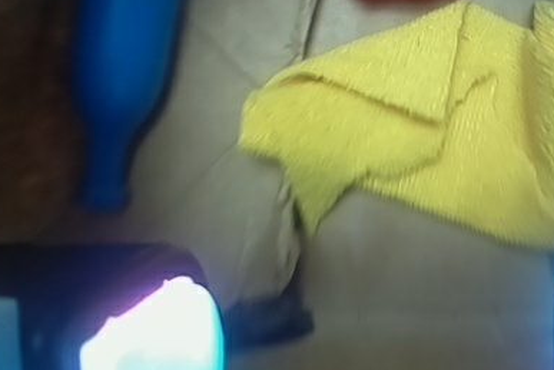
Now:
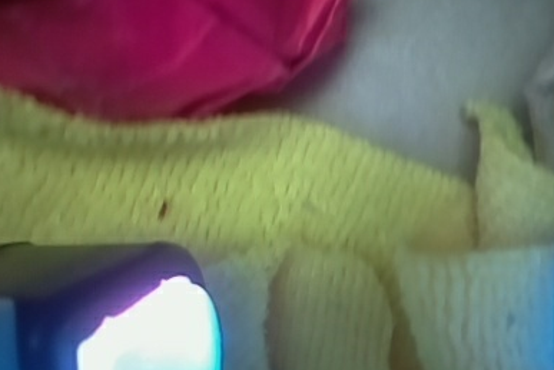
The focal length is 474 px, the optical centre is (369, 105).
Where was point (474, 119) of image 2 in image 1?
[538, 6]
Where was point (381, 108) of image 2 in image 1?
out of view
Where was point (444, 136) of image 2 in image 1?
[524, 12]
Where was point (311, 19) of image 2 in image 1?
out of view
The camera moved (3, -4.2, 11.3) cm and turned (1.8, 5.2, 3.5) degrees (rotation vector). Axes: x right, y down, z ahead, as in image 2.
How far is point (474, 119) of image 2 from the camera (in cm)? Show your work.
In image 1: (538, 6)
Lens distortion: small
Without the rotation = (538, 6) rotated by (-1.8, -5.2, -3.5) degrees = (484, 15)
Disparity in y = 15 - 119 = -104 px
Pixels from centre = 15 - 105 = -90 px
Depth = (focal length · move down - pixels from centre · move ahead) / disparity = (474 · (-4.2) - (-90) · 11.3) / (-104) = (-1990.8 - (-1017)) / (-104) = -973.8 / (-104) = 9.4 cm
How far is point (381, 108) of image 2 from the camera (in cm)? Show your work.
In image 1: out of view, so can't triangulate
Depth by eye ≈ 8.9 cm
